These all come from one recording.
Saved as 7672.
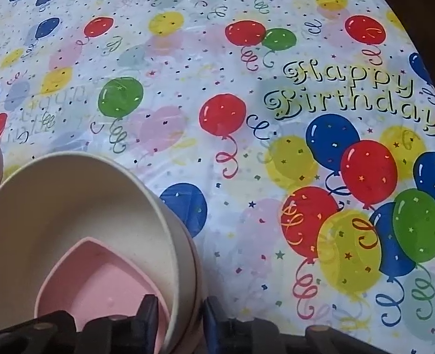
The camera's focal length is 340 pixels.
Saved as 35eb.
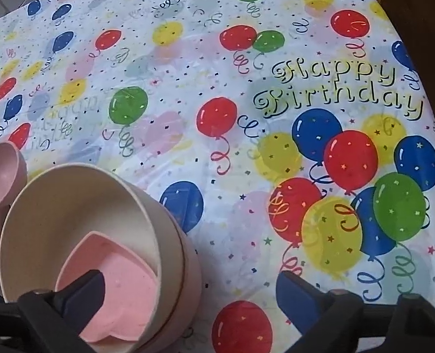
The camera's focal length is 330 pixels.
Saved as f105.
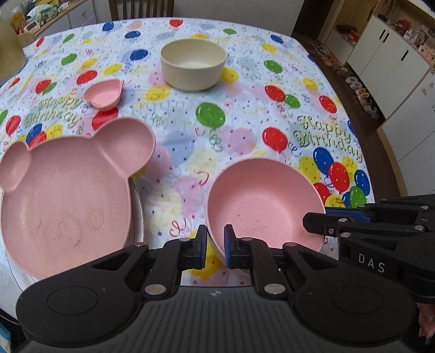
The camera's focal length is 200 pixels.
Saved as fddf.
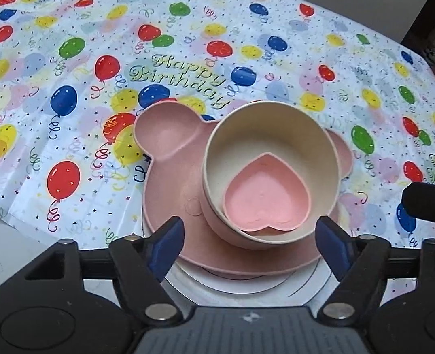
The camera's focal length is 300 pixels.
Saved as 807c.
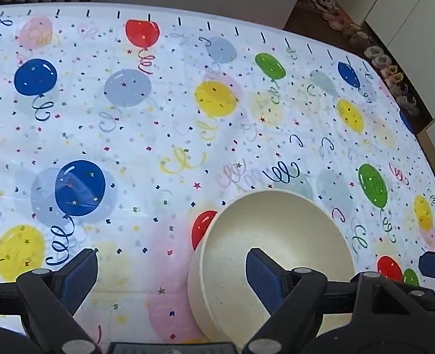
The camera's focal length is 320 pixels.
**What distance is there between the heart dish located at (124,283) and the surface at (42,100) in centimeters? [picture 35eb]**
Straight line: 31.8cm.

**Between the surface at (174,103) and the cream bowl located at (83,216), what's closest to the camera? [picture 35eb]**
The cream bowl located at (83,216) is nearer the lens.

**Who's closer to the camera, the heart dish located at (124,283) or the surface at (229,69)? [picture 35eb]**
The heart dish located at (124,283) sits closer.

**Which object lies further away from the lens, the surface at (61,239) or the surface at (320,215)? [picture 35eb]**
The surface at (320,215) sits farther back.

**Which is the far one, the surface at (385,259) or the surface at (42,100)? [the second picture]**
The surface at (42,100) is farther.

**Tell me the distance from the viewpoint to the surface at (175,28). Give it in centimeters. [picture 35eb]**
38.3cm from the camera.

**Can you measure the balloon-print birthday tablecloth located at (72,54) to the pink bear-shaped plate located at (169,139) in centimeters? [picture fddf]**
My estimate is 25.5cm.

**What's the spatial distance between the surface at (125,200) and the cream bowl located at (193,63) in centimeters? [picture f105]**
Straight line: 30.1cm.

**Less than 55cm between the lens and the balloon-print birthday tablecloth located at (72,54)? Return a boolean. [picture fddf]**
true

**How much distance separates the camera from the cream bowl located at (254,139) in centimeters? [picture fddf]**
I'd estimate 25.7cm.

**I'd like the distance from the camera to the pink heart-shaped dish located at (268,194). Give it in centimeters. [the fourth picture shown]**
Depth: 26.7cm.

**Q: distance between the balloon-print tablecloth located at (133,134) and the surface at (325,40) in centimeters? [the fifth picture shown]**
My estimate is 218.2cm.

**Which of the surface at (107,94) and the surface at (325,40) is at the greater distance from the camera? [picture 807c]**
Looks like the surface at (325,40).

